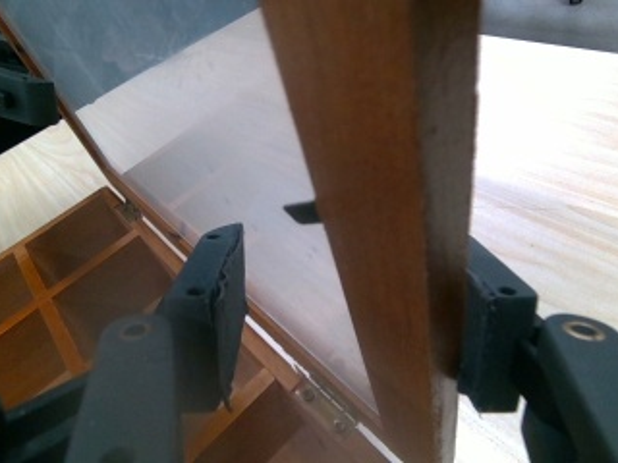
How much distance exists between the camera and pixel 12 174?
0.442 meters

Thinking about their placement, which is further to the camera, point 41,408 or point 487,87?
point 487,87

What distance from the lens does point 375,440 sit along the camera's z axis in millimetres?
139

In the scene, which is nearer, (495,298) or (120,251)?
(495,298)

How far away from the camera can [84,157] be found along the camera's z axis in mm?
430

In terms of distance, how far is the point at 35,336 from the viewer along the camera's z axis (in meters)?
0.218

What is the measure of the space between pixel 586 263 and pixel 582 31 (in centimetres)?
192.9

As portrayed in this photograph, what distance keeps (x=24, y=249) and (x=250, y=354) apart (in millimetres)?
179

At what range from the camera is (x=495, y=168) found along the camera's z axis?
11.16 inches

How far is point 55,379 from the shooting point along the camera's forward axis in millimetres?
230

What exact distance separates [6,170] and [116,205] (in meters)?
0.288

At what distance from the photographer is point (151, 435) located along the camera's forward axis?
4.7 centimetres

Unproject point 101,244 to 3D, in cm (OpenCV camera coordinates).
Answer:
(-13.8, 0.8, 27.3)

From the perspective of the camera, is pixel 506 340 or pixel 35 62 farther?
pixel 35 62

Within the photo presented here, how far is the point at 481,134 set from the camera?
31.1cm

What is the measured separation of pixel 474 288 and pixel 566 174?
23.5 centimetres

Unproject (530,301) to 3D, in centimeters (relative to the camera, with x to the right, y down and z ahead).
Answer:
(3.7, 1.2, 7.2)

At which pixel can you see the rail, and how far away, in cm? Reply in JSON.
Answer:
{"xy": [389, 193], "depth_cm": 4.9}
